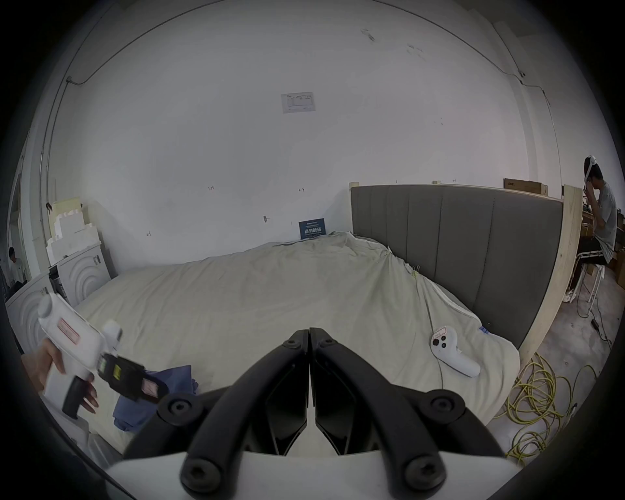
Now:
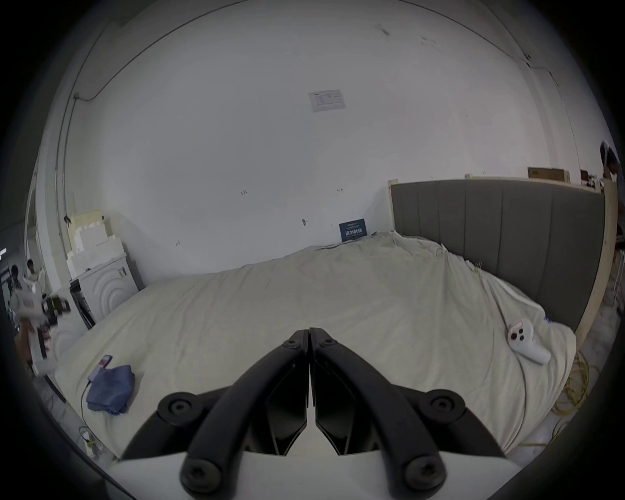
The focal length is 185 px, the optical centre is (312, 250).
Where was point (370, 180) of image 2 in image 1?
[332, 181]
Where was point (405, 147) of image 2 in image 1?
[370, 151]
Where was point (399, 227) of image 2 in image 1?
[356, 228]
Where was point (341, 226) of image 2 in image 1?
[300, 224]
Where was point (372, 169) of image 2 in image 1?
[335, 170]
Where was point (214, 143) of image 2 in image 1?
[187, 139]
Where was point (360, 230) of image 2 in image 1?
[319, 229]
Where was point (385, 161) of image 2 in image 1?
[349, 163]
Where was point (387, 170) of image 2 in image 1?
[350, 172]
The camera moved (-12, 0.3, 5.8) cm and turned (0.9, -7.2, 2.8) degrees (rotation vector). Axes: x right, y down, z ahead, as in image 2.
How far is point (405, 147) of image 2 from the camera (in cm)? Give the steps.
Match in image 1: (370, 151)
Lens distortion: too large to triangulate
Estimated depth ≈ 107.3 cm
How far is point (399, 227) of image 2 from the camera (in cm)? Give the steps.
Match in image 1: (356, 228)
Lens distortion: too large to triangulate
Estimated depth ≈ 103.2 cm
